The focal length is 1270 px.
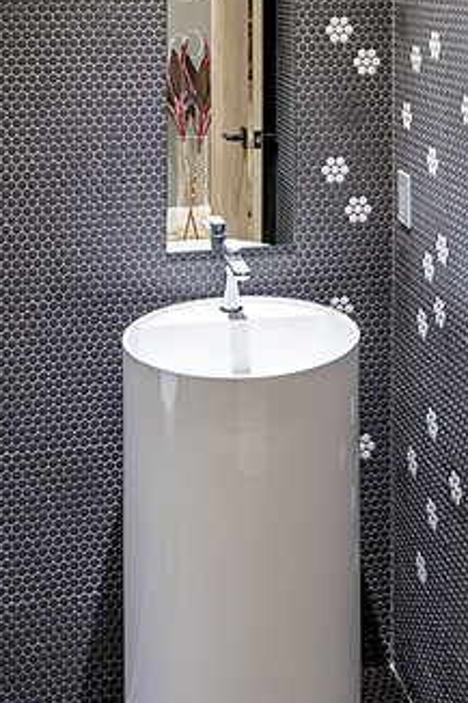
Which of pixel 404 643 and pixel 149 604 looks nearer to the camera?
pixel 149 604

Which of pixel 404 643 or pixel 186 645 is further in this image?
pixel 404 643

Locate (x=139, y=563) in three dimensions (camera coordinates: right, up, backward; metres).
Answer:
(-0.18, -0.39, -2.38)

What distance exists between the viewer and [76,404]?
2.75m

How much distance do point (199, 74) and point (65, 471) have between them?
0.90m

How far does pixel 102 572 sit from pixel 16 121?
100 cm

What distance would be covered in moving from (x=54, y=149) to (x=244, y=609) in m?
1.03

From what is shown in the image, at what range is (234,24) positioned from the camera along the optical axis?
106 inches

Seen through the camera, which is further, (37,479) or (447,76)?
(37,479)

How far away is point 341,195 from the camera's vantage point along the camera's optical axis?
2.79 metres

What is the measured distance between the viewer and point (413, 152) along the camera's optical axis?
2.62 m

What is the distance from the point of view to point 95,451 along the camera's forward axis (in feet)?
9.13

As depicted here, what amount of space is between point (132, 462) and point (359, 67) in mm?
1004

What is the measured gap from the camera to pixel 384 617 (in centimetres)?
297

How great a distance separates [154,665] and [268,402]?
21.9 inches

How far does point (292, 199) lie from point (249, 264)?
0.56 ft

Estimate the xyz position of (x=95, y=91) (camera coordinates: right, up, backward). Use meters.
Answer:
(-0.29, 0.54, -2.64)

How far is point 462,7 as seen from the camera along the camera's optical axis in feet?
7.35

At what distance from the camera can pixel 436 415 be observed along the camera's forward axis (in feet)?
8.31

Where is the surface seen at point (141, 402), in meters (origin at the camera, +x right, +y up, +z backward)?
(-0.17, -0.09, -2.34)

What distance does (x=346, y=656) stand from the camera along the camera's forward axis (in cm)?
239
